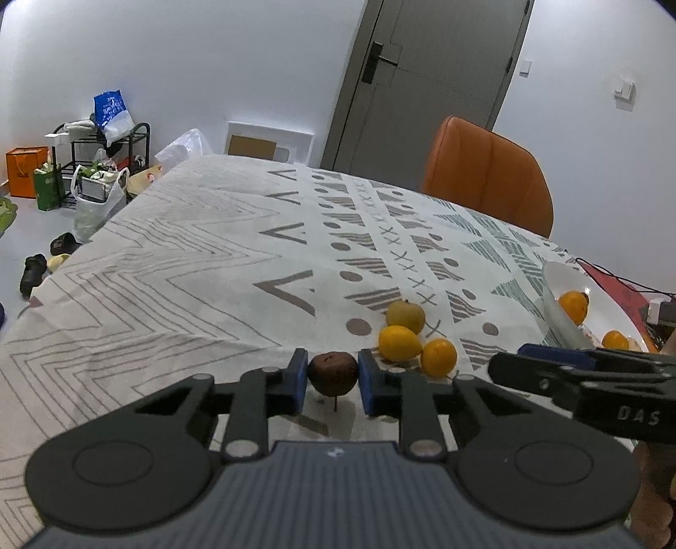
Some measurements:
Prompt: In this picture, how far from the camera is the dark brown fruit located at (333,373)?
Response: Approximately 13.1 cm

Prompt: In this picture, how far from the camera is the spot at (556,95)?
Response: Approximately 100.1 cm

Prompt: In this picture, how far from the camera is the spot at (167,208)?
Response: Approximately 27.9 cm

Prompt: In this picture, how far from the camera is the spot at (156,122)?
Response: Approximately 137.5 cm

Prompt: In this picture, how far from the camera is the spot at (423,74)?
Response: Approximately 135.0 cm

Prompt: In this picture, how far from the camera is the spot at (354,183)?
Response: Approximately 46.0 cm

